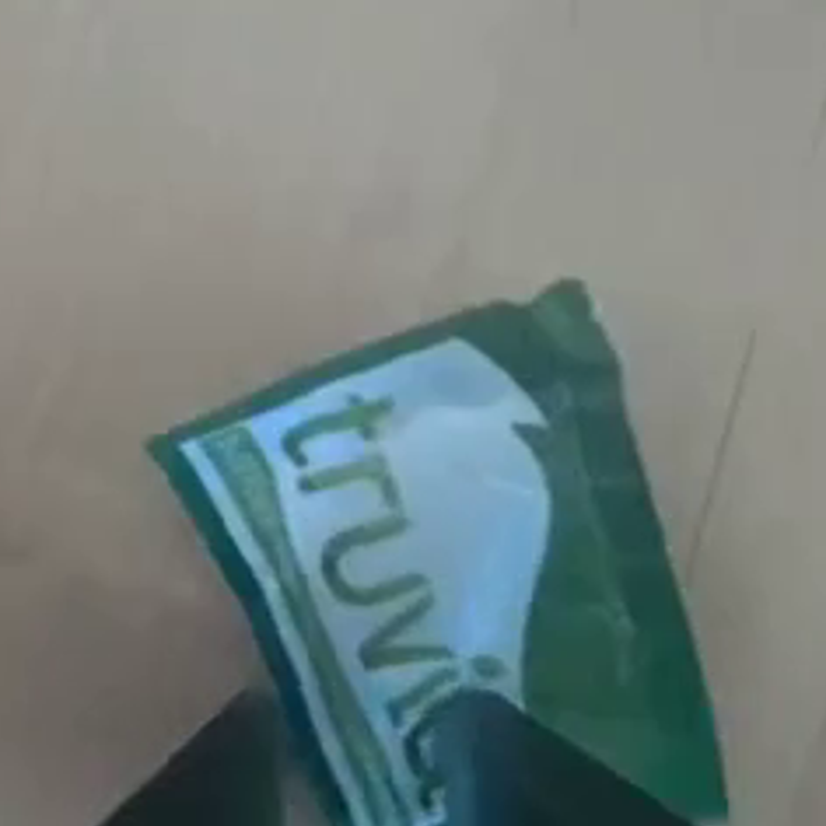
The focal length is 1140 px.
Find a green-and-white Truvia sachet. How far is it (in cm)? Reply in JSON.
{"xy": [411, 488], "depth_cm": 9.7}
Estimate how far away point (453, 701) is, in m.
0.101
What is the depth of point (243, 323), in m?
0.098
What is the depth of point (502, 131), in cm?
9.6
